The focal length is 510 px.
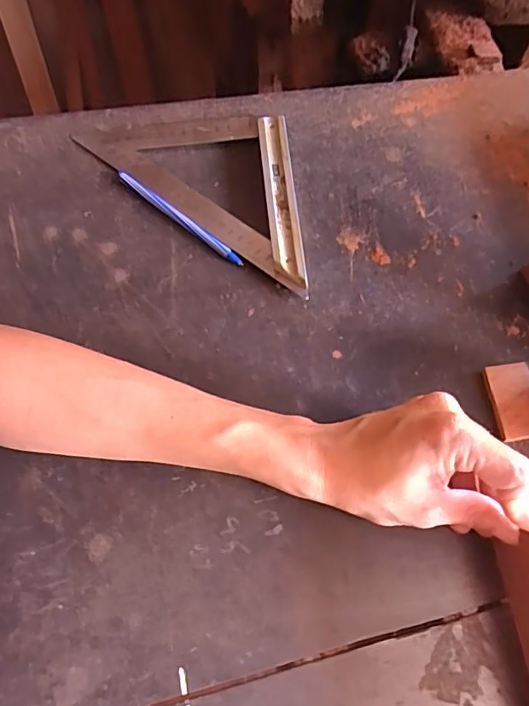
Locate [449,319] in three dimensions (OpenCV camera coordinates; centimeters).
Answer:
(14.3, -2.2, 40.4)

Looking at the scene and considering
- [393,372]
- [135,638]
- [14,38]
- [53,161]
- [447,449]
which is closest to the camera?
[447,449]

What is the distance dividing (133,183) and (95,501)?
0.267 metres

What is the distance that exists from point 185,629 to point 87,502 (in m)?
0.106

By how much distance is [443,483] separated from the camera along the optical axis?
29.3cm

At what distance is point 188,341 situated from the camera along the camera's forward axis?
39.2cm

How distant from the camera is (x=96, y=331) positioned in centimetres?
39.6

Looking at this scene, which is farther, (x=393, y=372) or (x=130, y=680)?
(x=393, y=372)

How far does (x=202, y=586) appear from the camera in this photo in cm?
31.6

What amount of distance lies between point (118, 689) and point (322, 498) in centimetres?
16.9

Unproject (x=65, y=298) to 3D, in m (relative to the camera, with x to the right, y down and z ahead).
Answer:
(-0.155, -0.039, 0.400)

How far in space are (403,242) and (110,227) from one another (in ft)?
0.801

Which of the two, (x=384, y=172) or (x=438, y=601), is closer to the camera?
(x=438, y=601)

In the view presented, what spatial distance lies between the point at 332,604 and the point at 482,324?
0.237 meters

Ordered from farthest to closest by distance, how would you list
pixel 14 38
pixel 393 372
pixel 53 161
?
pixel 14 38
pixel 53 161
pixel 393 372

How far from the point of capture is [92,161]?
0.464 meters

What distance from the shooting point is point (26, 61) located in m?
0.982

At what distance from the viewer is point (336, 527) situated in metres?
0.335

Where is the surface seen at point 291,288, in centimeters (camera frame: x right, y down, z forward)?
(2.1, -4.7, 40.7)

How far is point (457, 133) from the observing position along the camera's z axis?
1.593 feet

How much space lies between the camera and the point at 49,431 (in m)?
0.300

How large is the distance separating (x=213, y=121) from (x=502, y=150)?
0.865 feet
